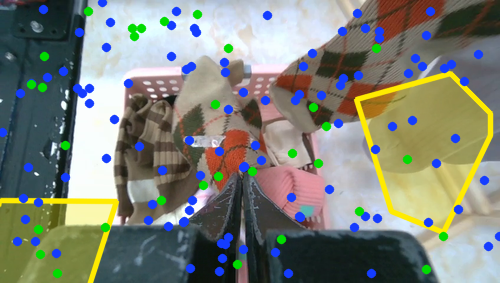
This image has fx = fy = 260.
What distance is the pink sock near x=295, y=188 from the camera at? 26.6 cm
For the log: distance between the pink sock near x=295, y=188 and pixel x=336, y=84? 11.9 cm
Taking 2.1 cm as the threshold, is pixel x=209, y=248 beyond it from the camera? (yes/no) Yes
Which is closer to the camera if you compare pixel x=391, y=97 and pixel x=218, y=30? Pixel x=391, y=97
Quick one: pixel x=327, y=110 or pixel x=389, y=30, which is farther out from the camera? Pixel x=327, y=110
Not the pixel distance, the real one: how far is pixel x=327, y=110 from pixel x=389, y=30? 9.2 cm
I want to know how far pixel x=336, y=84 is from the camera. 19.3 cm
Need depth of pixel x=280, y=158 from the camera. 29.8 cm
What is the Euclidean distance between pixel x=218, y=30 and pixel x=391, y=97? 30.3 cm
